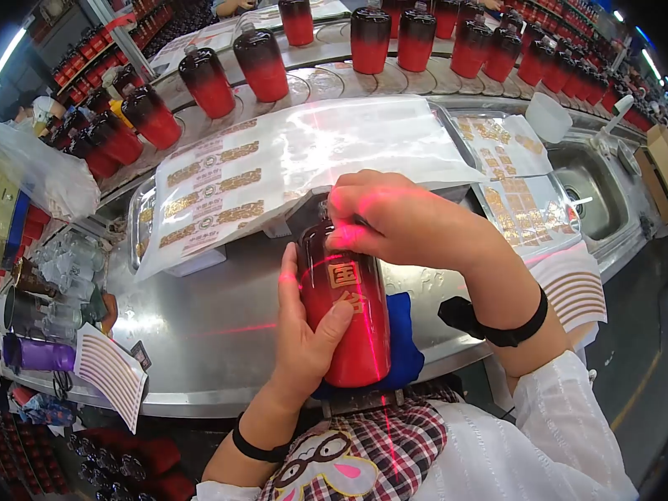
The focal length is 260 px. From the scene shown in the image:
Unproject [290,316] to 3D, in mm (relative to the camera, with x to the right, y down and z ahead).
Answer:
(-39, 60, 228)

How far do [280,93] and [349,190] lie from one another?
422mm

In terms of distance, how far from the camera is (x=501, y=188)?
1.331 ft

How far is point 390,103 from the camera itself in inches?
16.24

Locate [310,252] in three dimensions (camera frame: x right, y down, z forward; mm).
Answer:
(-23, 2, 254)

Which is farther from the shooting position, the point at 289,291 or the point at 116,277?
the point at 116,277

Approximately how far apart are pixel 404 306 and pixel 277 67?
0.491 meters

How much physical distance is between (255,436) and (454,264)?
26.0cm

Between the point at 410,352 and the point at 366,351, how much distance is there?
0.091 m

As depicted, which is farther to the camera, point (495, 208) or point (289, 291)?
point (495, 208)

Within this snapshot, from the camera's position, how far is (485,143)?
44.5 centimetres

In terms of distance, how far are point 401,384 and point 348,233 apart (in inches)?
7.96

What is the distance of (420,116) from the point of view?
40.4 centimetres

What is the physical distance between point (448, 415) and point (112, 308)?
1.978ft

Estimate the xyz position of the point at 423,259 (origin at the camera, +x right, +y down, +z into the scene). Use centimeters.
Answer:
(6.4, 0.6, 17.6)

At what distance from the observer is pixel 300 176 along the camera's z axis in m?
0.362

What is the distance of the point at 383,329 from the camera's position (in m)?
0.251

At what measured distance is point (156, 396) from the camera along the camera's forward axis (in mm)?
307

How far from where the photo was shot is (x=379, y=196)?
0.573 feet

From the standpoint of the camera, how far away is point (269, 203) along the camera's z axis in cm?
34.3
